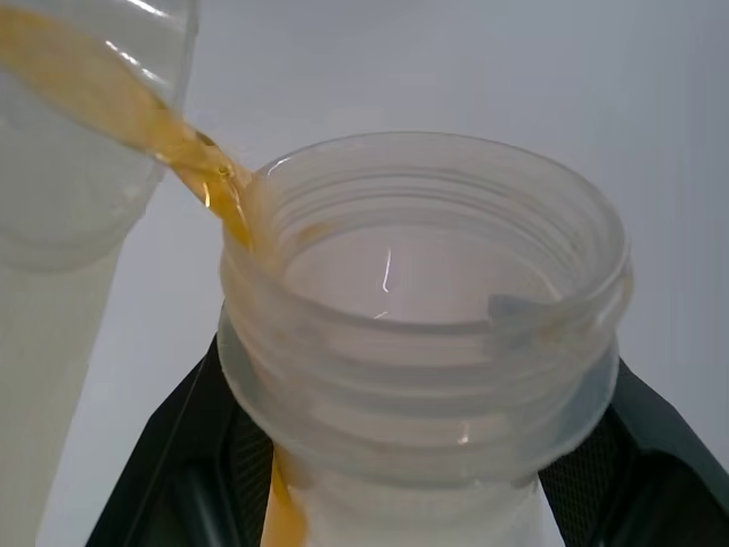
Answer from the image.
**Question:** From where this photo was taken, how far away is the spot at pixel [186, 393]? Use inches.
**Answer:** 2.6

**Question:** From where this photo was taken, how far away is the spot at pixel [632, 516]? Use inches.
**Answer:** 2.5

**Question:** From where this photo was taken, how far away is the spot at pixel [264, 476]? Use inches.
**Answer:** 2.8

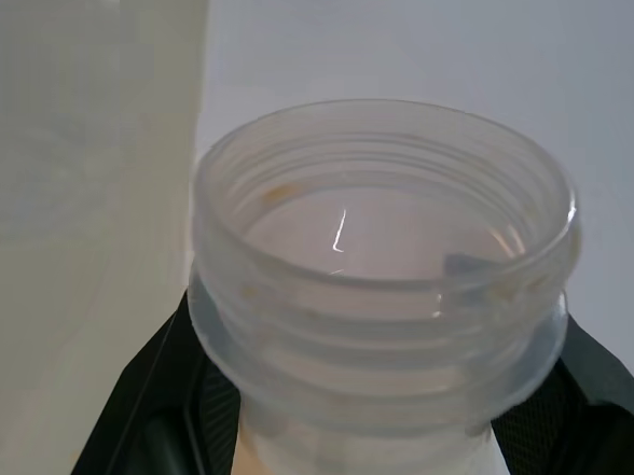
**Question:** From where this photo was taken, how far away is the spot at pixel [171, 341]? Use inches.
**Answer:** 2.6

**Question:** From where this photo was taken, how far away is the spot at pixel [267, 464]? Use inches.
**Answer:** 3.3

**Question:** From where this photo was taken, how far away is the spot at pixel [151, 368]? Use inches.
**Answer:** 2.5

